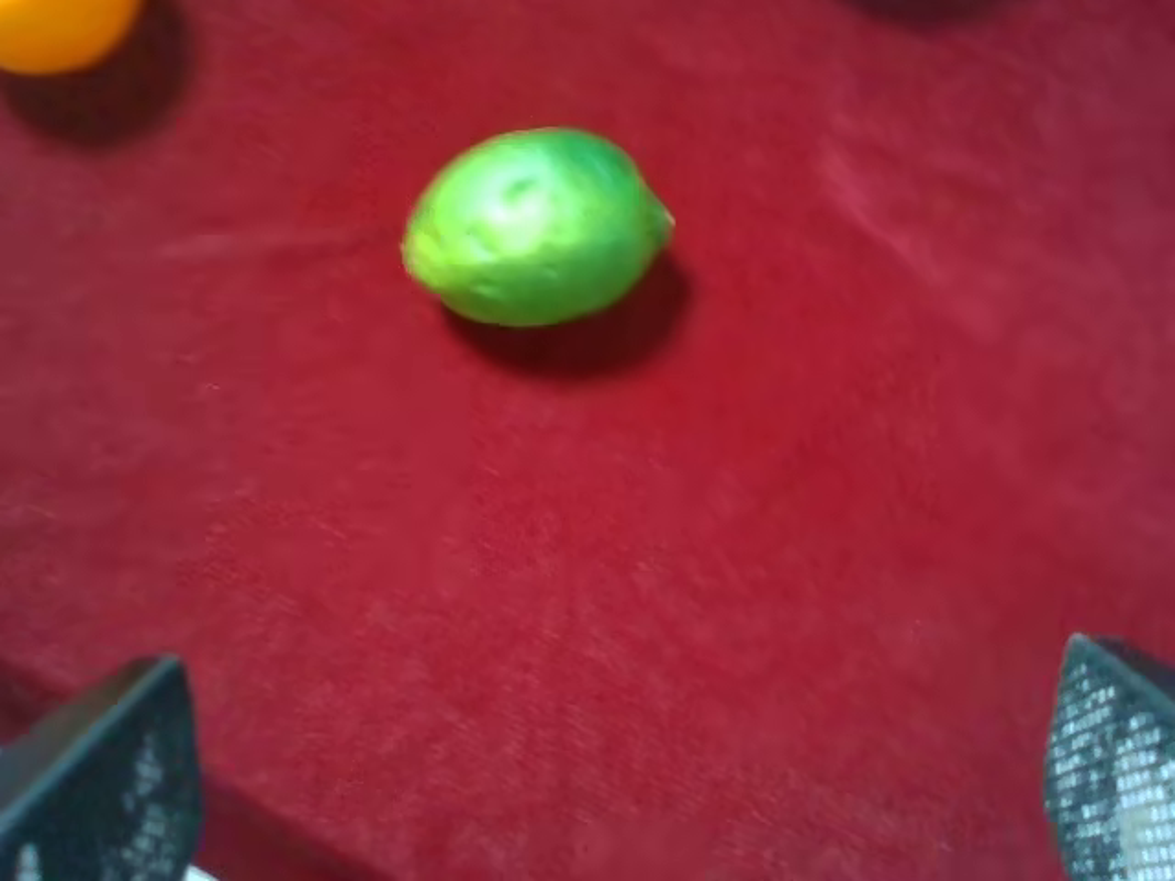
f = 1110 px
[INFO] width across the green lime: 7.7 cm
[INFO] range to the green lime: 35.6 cm
